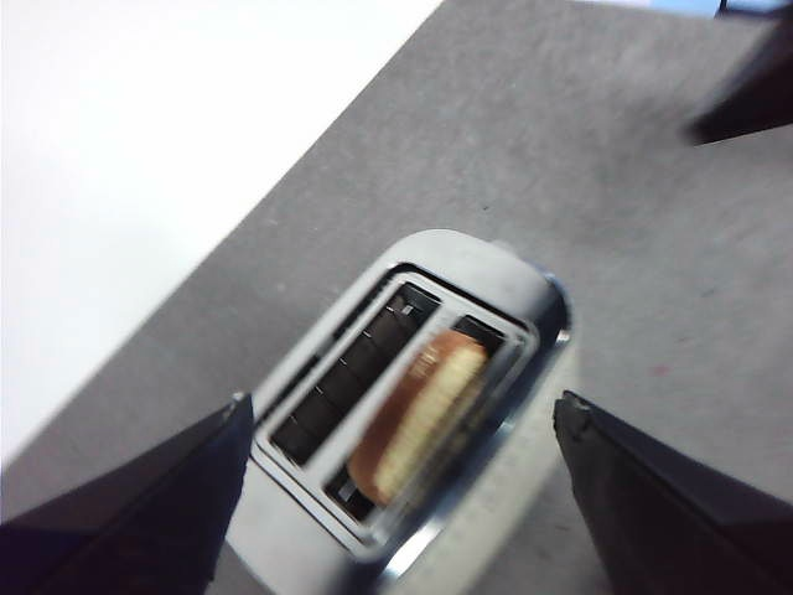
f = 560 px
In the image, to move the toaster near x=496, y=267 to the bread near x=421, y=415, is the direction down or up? Down
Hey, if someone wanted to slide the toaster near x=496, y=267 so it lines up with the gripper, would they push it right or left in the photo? Left
